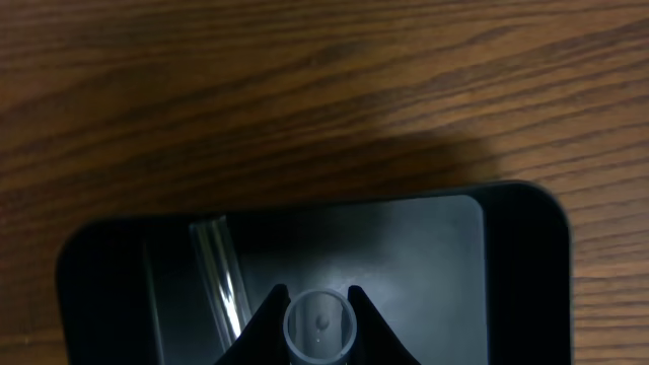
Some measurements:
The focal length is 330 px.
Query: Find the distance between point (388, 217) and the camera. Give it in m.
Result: 0.163 meters.
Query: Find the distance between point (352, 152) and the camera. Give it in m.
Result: 0.161 meters.
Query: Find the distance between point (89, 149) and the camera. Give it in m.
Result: 0.156 meters.
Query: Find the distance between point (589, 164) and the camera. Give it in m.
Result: 0.166 meters.
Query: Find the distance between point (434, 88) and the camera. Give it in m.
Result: 0.161 meters.
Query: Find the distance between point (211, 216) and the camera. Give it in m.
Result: 0.153 meters.
